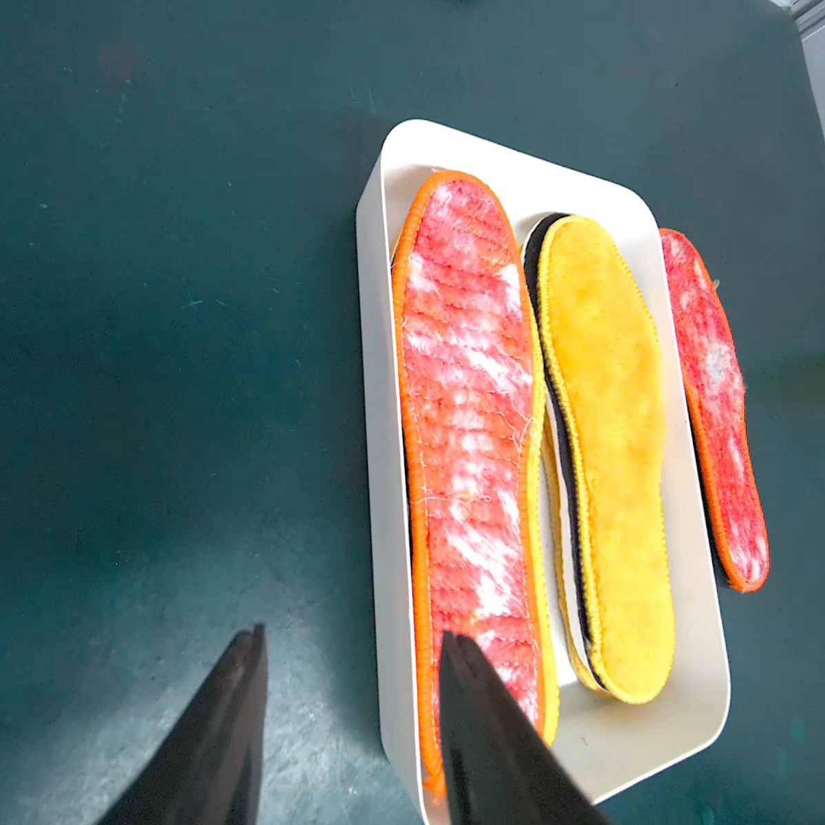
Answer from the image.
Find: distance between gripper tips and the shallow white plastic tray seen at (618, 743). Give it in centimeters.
19.4

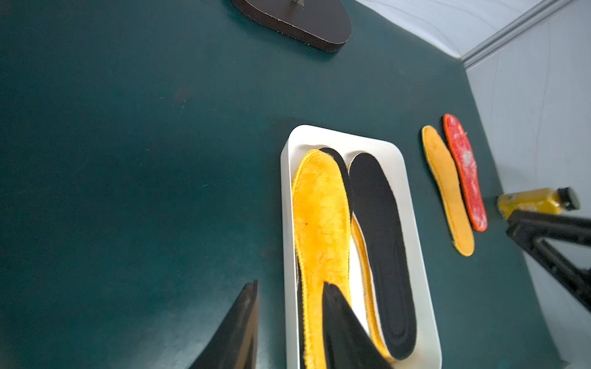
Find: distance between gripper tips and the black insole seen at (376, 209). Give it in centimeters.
20.6

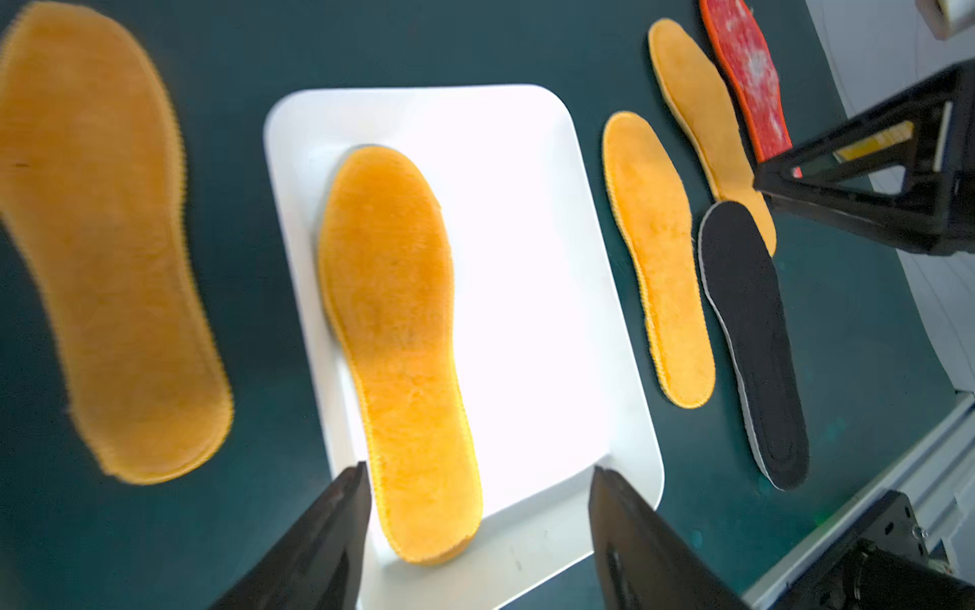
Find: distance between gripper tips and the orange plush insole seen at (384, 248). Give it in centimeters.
15.0

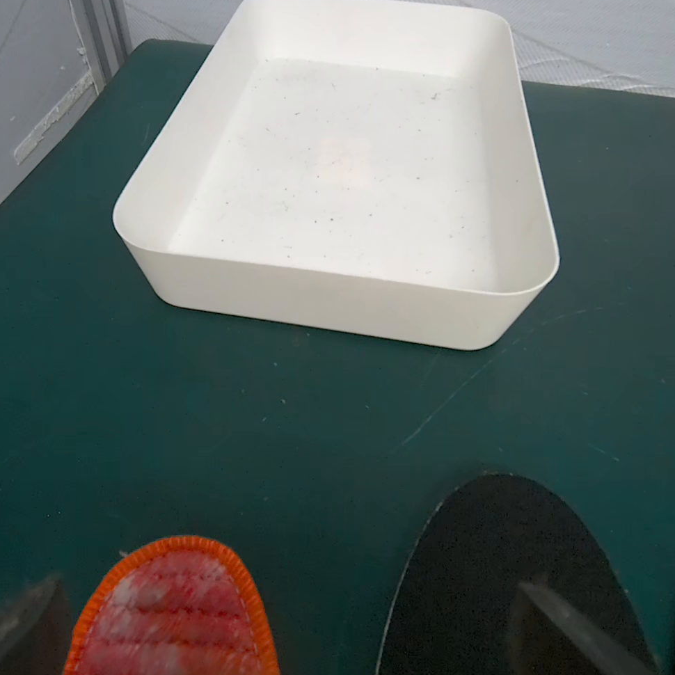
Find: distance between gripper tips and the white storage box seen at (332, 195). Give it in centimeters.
22.6

